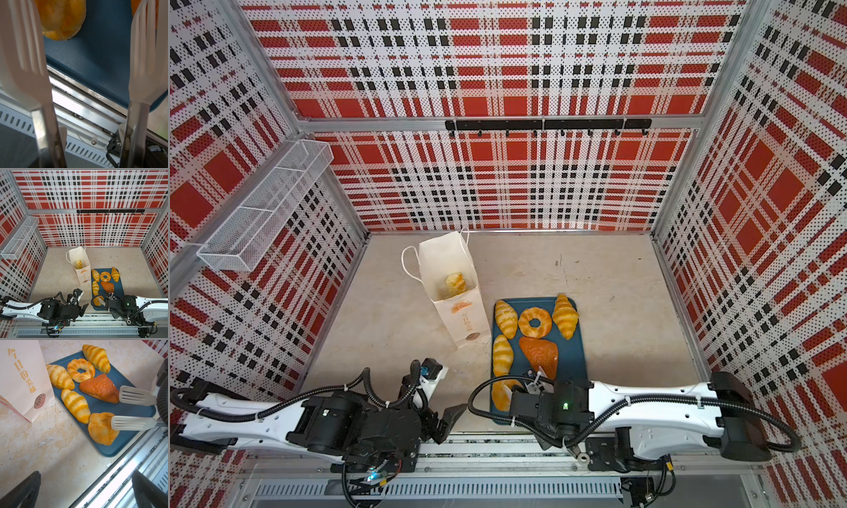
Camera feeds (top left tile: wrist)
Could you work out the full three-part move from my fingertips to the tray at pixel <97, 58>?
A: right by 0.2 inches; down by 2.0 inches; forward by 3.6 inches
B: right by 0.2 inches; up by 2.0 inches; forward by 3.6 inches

B

